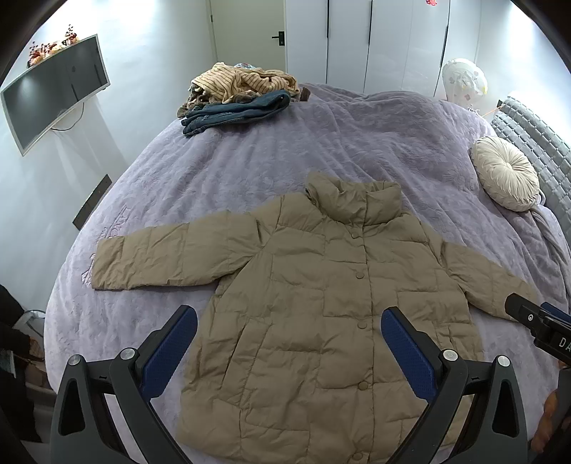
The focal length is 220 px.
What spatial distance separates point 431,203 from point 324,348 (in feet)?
1.608

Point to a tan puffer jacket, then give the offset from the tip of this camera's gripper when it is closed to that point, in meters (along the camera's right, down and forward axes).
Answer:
(314,303), offset (0.045, 0.067, 0.233)

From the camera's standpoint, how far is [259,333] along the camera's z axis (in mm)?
316

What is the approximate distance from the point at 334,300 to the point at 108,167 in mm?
1631

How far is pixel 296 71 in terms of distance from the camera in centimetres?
168.9

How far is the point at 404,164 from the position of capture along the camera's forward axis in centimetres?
61.9

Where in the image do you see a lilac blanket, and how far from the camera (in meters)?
(250, 171), 0.598 meters

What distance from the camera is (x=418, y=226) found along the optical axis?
1.546ft

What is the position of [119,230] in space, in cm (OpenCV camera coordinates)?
(-42.4, -3.3, 43.9)

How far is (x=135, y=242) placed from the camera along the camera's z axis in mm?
427

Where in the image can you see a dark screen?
(53, 96)

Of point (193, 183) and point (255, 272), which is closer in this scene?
point (255, 272)

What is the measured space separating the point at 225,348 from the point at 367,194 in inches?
17.05

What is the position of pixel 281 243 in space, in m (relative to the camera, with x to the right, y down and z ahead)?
(-0.013, 0.000, 0.430)

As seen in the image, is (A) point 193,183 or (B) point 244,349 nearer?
(B) point 244,349

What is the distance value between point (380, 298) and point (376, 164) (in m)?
0.425

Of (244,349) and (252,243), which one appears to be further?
(252,243)

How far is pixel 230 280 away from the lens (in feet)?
1.268

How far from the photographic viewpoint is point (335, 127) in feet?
2.437

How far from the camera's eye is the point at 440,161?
59.4 cm
